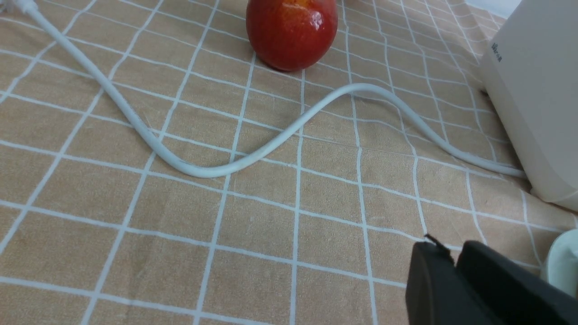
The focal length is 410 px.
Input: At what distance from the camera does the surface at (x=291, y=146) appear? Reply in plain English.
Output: That's 29.1 centimetres.
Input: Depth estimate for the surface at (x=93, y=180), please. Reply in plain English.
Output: 21.5 centimetres from the camera.
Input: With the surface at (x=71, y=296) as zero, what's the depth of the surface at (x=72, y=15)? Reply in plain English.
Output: Just about 12.9 centimetres.
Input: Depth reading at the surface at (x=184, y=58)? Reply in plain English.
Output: That's 31.6 centimetres.
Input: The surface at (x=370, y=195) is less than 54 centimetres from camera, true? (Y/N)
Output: Y
